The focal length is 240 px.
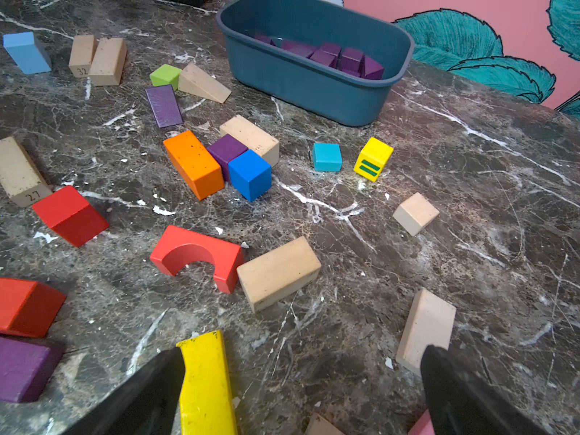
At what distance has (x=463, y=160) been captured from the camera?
1.027ft

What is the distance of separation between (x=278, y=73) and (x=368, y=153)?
15.1cm

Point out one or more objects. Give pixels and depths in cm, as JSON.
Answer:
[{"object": "flat bar", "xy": [164, 105], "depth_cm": 29.3}, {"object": "yellow bar", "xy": [206, 384], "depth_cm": 15.6}, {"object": "blue cube", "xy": [250, 175], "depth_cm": 23.2}, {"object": "purple cube", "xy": [226, 150], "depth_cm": 24.7}, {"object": "orange block", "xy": [193, 163], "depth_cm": 23.4}]

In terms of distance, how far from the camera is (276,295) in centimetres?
18.5

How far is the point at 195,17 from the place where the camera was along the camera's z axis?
45.2 centimetres

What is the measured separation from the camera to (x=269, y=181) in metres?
0.25

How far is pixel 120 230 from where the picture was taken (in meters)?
0.23

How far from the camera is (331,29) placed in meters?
0.38

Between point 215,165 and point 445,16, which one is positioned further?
point 445,16

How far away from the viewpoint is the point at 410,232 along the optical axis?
0.24 m

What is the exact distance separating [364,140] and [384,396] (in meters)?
0.26

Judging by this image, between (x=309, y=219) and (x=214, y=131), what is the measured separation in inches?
6.31

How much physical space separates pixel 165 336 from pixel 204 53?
1.265ft

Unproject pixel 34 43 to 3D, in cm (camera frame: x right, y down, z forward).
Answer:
(-31.0, -19.8, 31.3)

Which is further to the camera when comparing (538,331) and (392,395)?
(538,331)

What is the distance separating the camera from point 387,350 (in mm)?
188

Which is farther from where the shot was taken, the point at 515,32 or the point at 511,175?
the point at 515,32

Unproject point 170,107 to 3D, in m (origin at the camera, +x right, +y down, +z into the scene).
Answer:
(-0.140, -0.121, 0.296)
